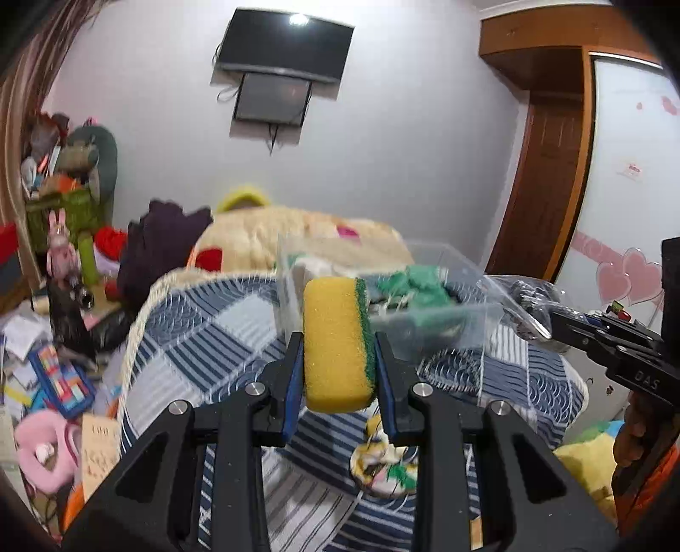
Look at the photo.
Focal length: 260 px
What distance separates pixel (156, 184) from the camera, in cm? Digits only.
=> 122.1
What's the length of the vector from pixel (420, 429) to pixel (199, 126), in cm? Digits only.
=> 164.3
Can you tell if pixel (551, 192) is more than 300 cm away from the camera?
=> Nope.
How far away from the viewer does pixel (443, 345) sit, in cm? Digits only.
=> 26.1
